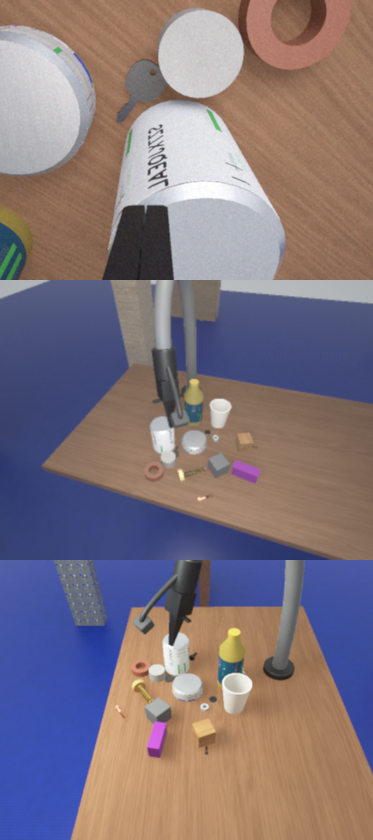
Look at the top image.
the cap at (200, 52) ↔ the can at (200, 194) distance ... 3.5 inches
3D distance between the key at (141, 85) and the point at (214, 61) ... 2.1 inches
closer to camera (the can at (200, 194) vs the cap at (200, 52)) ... The can
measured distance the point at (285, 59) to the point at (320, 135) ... 2.9 inches
